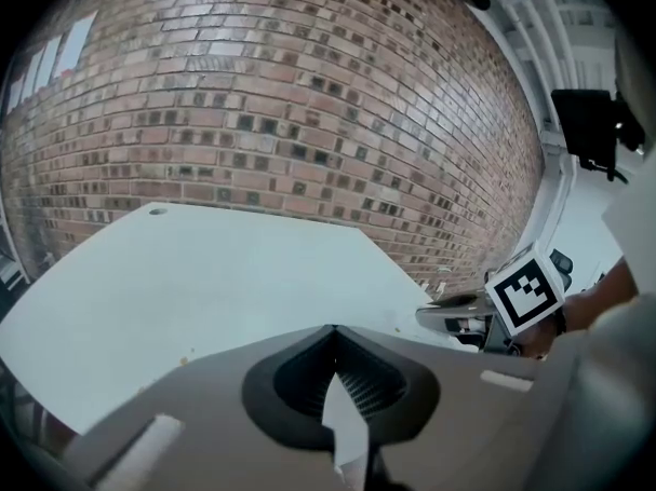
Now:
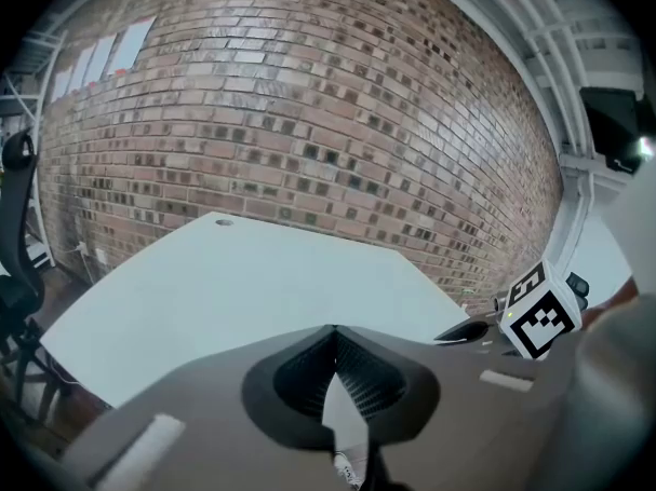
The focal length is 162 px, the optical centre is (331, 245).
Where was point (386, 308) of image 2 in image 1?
[310, 297]
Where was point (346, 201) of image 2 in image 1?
[291, 174]
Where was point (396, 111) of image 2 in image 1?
[344, 71]
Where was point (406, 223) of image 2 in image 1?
[367, 197]
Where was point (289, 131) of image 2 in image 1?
[220, 104]
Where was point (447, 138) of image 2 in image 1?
[411, 100]
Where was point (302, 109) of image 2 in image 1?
[234, 79]
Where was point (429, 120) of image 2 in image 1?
[387, 80]
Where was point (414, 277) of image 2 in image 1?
[369, 257]
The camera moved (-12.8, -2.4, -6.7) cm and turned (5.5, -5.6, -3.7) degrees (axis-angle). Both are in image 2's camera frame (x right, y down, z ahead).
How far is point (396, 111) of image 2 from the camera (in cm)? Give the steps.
In image 1: (344, 71)
Lens distortion: too large to triangulate
Depth by eye ≈ 50.0 cm
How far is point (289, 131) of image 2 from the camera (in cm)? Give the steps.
In image 1: (220, 104)
Lens distortion: too large to triangulate
Depth by eye ≈ 47.8 cm
